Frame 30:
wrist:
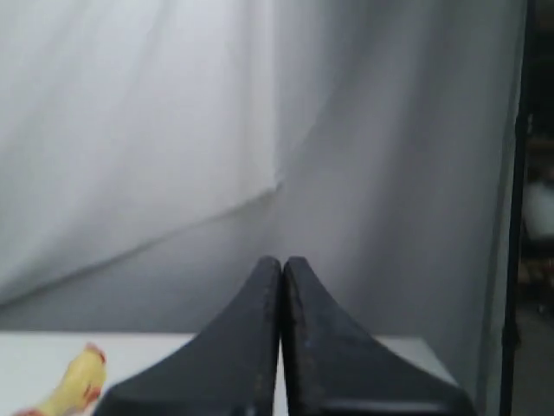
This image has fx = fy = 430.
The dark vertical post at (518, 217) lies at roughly 87.1cm from the camera.
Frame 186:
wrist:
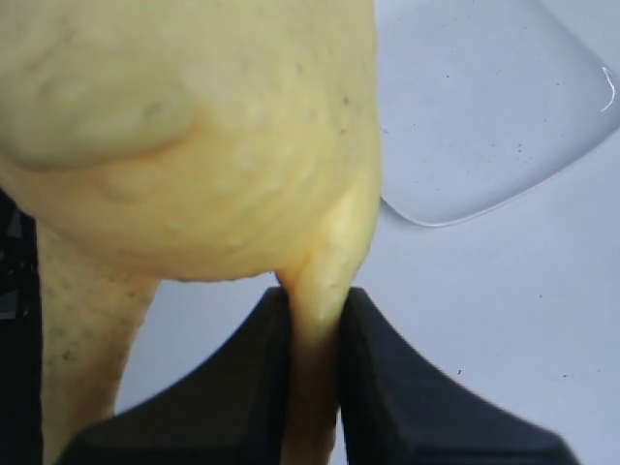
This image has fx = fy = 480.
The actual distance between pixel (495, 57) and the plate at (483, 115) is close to 6.5cm.
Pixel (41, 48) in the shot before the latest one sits 79.7cm from the camera.
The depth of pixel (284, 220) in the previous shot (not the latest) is 90.1cm.
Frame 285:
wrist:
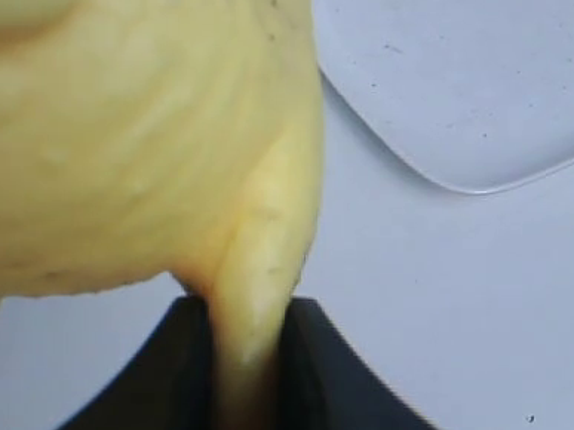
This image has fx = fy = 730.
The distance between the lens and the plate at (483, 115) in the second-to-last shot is 42.9cm.
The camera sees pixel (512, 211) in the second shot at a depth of 39.7cm.
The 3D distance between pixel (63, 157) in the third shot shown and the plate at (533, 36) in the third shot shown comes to 39.0cm.
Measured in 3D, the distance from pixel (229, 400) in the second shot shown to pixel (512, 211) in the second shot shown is 37.7cm.
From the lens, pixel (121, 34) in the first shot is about 80.8cm away.
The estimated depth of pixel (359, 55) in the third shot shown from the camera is 42.8cm.
